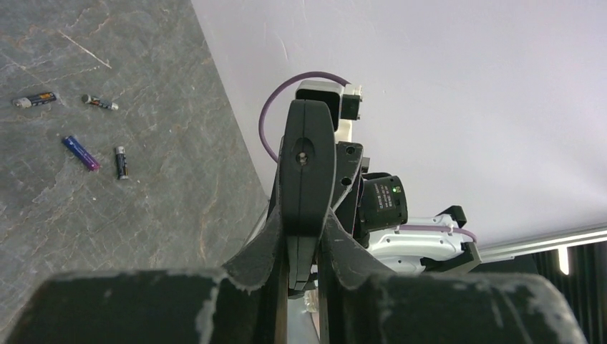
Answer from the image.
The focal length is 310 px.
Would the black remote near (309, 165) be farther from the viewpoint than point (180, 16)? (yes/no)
No
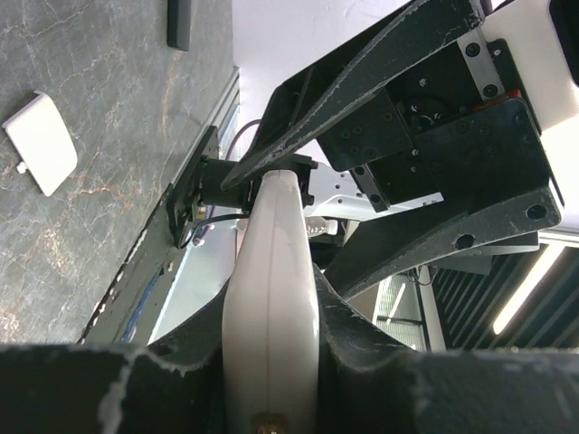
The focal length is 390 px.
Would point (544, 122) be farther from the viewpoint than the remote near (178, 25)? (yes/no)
No
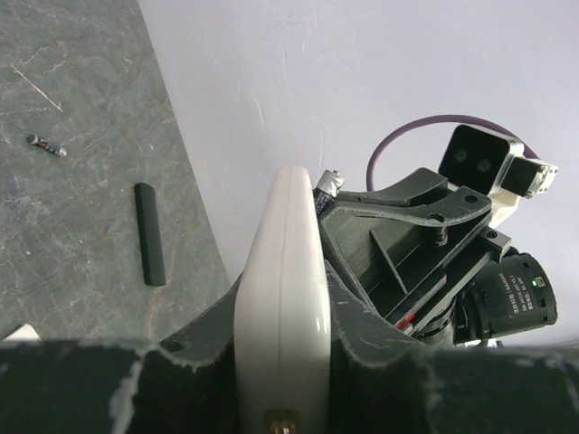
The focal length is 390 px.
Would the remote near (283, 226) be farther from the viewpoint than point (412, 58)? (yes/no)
No
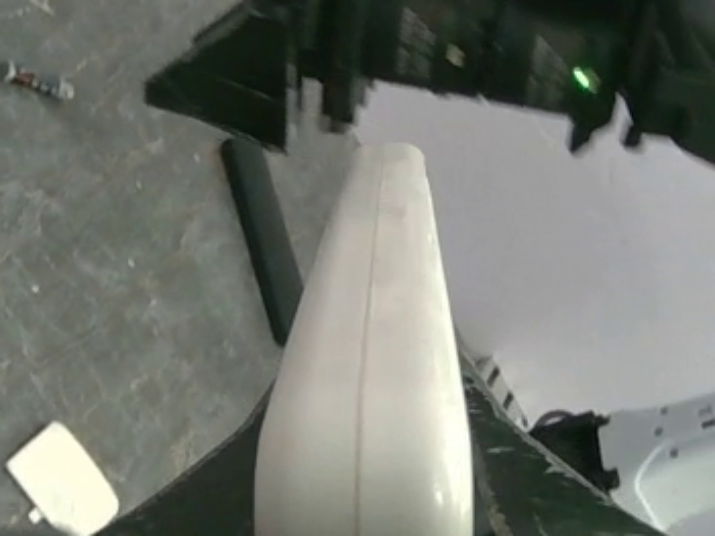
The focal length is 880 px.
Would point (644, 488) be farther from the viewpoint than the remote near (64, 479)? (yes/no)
Yes
